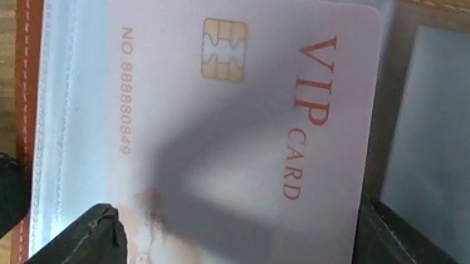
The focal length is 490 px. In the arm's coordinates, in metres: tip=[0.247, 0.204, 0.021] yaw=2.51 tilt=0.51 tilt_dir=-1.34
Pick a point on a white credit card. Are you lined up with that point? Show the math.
White credit card: at (235, 122)
Where the gripper would land: (242, 227)
Gap right in the picture: about -0.001 m
Gap up in the picture: about 0.022 m
Picture right, in the arm's axes = (cos(yaw), sin(yaw)) = (cos(2.51), sin(2.51)) = (-0.807, 0.590)
Picture up, in the arm's axes = (-sin(yaw), cos(yaw)) = (-0.590, -0.807)
Move = gap right * picture right + gap up * picture up = -0.001 * (-0.807, 0.590) + 0.022 * (-0.590, -0.807) = (-0.012, -0.018) m
Goal = tip + move = (0.247, 0.204) + (-0.012, -0.018) = (0.235, 0.186) m
Length of the move = sqrt((-0.012)^2 + (-0.018)^2) = 0.022 m
Lined up (within 0.02 m)? 0.022 >= 0.02, so no
